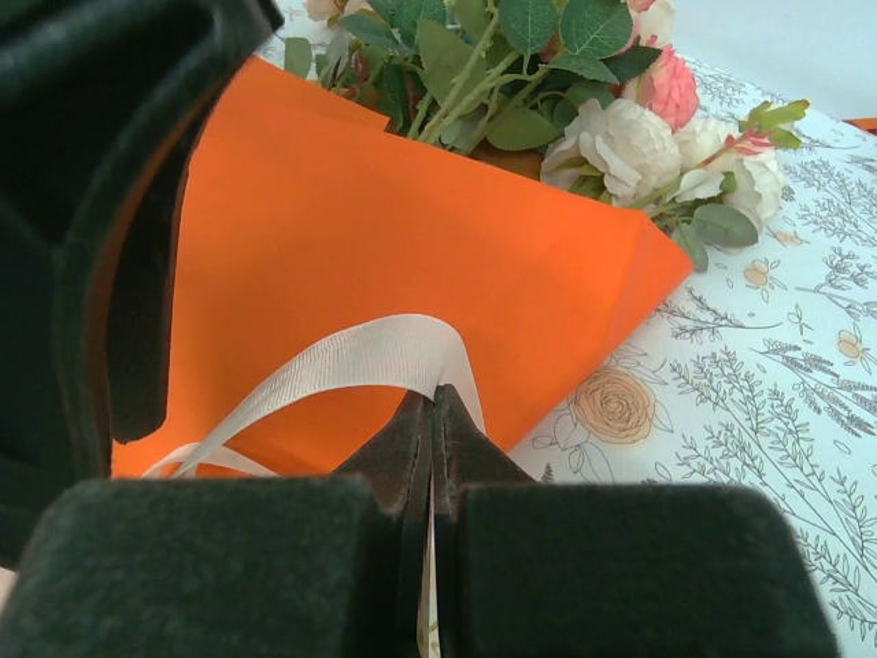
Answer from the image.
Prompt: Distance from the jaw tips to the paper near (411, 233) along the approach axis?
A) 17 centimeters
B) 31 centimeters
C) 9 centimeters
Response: C

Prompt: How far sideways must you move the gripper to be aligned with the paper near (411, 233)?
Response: left: 1 centimeter

